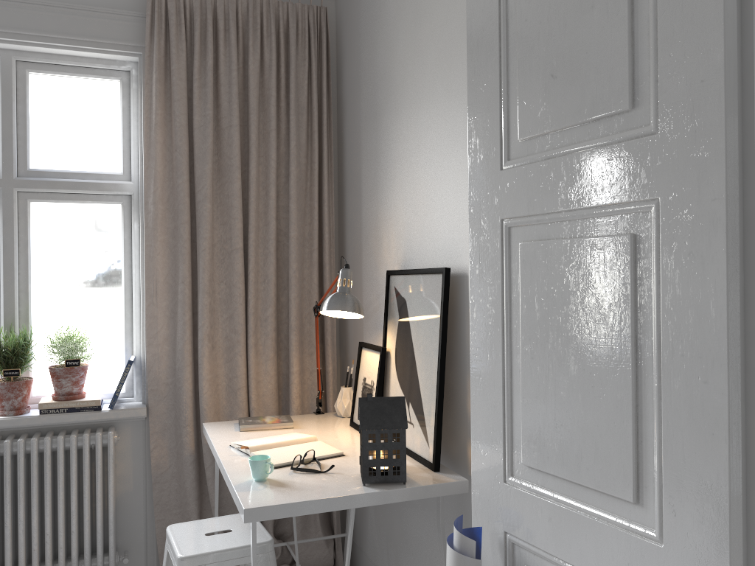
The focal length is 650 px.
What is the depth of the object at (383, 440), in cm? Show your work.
Edges: (382, 396), (385, 483)
Physical size ≈ 25.1 cm
Apparent size = √((385 - 382)² + (483 - 396)²) = 87 px
Depth = focal length × physical size / apparent size = 650 × 25.1 / 87 = 187.5 cm
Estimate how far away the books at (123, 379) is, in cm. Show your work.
Edges: (133, 355), (109, 409)
Physical size ≈ 25.9 cm
Apparent size = √((133 - 109)² + (409 - 355)²) = 59 px
Depth = focal length × physical size / apparent size = 650 × 25.9 / 59 = 285.3 cm
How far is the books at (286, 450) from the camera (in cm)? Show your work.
Edges: (230, 444), (343, 454)
Physical size ≈ 38.2 cm
Apparent size = √((343 - 230)² + (454 - 444)²) = 113 px
Depth = focal length × physical size / apparent size = 650 × 38.2 / 113 = 219.7 cm
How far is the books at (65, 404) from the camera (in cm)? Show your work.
Edges: (39, 402), (102, 399)
Physical size ≈ 26.7 cm
Apparent size = √((102 - 39)² + (402 - 399)²) = 63 px
Depth = focal length × physical size / apparent size = 650 × 26.7 / 63 = 275.5 cm
